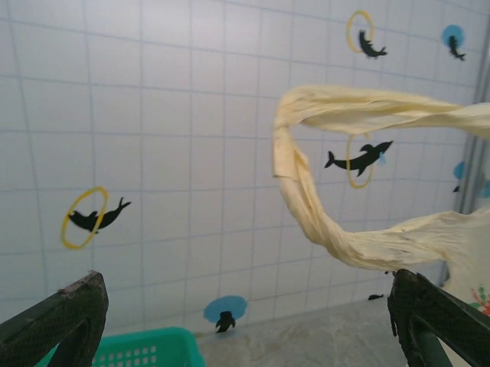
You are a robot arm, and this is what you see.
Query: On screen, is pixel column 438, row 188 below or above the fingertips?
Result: above
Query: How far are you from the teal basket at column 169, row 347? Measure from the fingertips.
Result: 15.1 in
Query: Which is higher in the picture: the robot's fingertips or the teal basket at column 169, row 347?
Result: the robot's fingertips
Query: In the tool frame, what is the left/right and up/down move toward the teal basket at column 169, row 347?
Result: left by 4.1 in / down by 12.4 in
